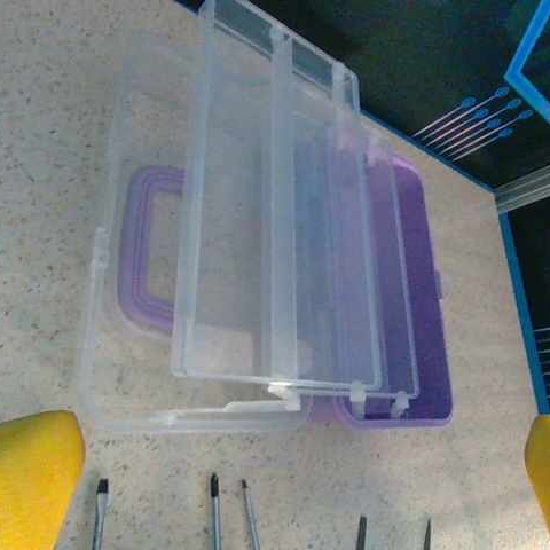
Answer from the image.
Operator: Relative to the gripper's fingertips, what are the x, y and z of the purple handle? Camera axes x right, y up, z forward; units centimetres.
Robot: (-11.2, 4.7, 22.8)
